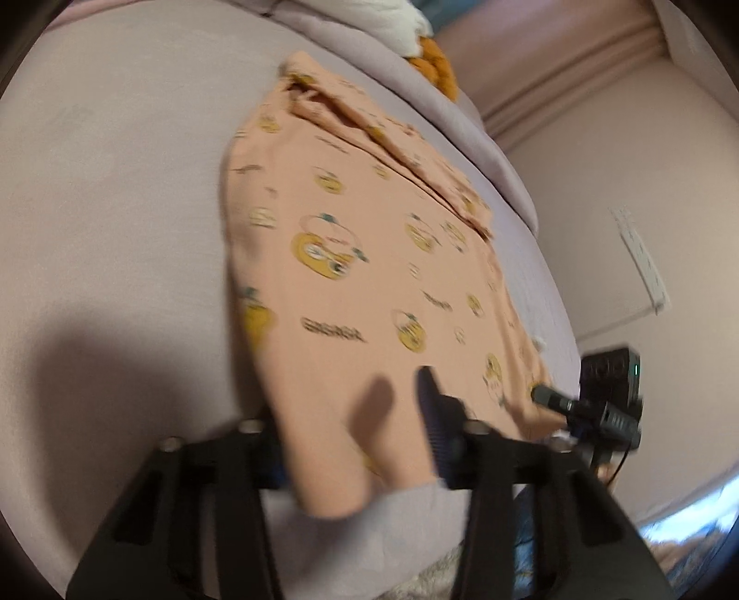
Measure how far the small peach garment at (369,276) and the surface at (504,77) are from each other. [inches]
62.0
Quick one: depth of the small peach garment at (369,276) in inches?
6.2
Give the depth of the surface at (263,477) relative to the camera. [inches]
2.5
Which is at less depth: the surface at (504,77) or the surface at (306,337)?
surface at (306,337)
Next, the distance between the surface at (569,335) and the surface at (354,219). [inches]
28.7
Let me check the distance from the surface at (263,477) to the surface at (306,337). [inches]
2.4
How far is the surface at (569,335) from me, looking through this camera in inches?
24.9
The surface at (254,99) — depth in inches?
6.4
